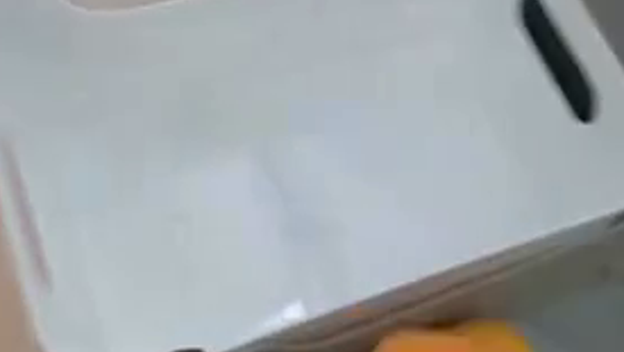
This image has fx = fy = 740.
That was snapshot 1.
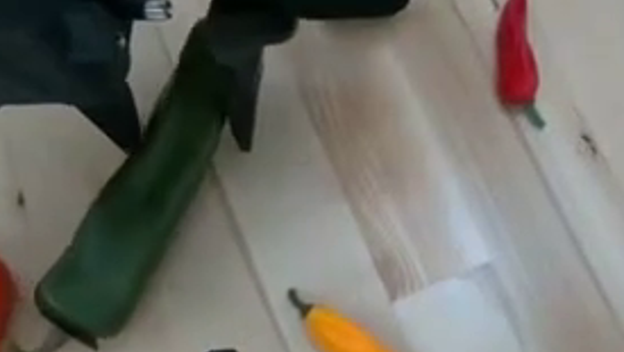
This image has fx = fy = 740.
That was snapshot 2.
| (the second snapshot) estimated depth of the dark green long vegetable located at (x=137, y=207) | 270 mm |
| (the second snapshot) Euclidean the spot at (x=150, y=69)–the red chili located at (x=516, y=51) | 152 mm |
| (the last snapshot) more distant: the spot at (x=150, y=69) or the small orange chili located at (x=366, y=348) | the spot at (x=150, y=69) |
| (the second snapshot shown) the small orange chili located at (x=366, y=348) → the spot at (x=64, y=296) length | 108 mm |
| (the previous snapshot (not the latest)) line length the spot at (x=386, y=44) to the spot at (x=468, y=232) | 96 mm |
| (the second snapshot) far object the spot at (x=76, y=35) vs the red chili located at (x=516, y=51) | the red chili located at (x=516, y=51) |
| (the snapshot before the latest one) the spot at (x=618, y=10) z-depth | 1549 mm |
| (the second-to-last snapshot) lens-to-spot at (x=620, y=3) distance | 1561 mm |
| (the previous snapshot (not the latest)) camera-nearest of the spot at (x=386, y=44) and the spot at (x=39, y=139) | the spot at (x=39, y=139) |
